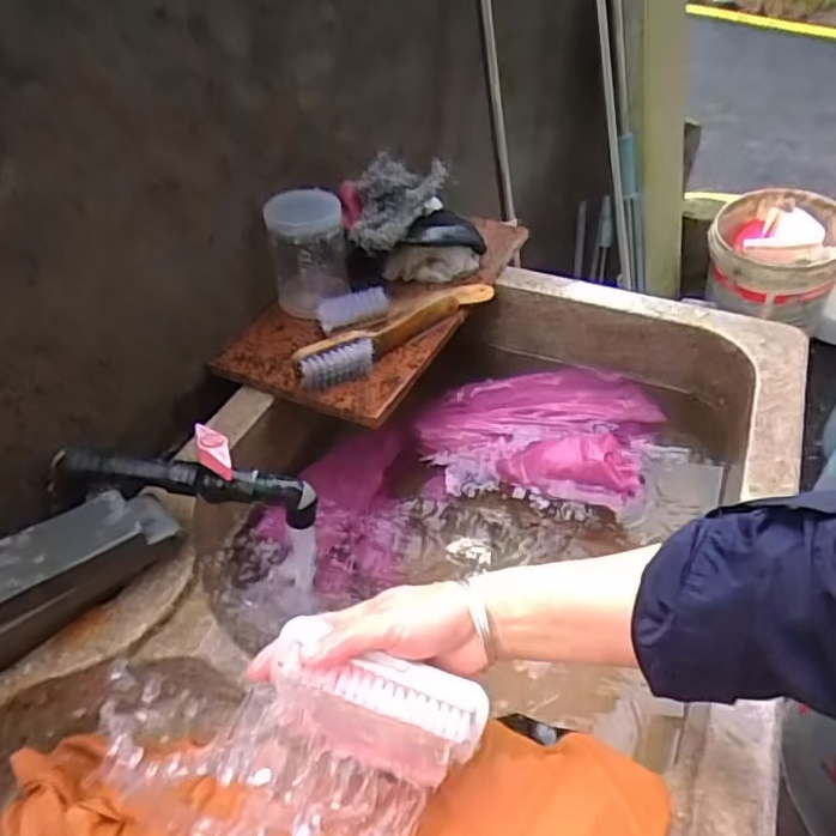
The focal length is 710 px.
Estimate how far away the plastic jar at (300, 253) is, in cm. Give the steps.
Edge pixels: (288, 190), (313, 319)
Actual size across the line of sight ≈ 14.6 cm
Size in the image = √((313 − 288)² + (319 − 190)²) = 131 px
Depth = focal length × actual size / size in the image = 710 × 14.6 / 131 = 79.1 cm
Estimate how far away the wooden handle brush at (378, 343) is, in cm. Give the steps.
Edge pixels: (298, 376), (495, 295)
Actual size across the line of sight ≈ 22.9 cm
Size in the image = √((495 − 298)² + (376 − 295)²) = 213 px
Depth = focal length × actual size / size in the image = 710 × 22.9 / 213 = 76.3 cm
